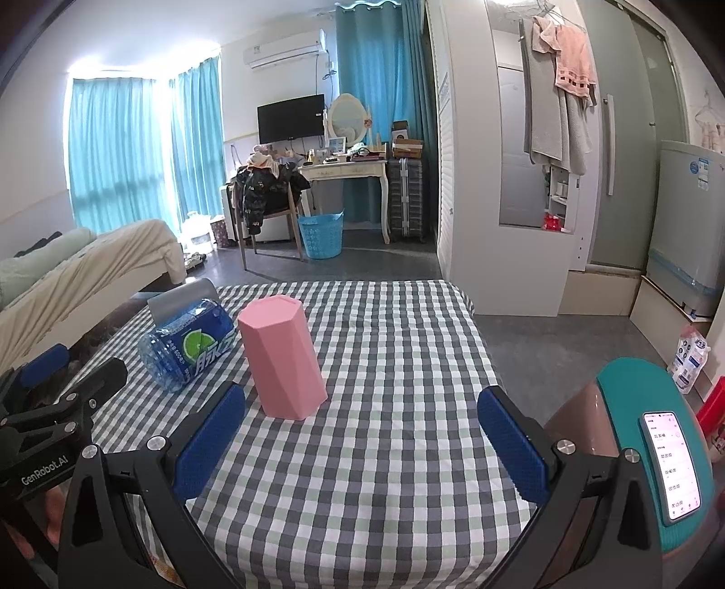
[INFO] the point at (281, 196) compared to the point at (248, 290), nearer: The point at (248, 290).
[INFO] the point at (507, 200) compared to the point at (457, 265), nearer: The point at (507, 200).
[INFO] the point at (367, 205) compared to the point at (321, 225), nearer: The point at (321, 225).
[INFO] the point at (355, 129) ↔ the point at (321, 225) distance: 109 cm.
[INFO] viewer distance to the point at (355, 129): 222 cm.
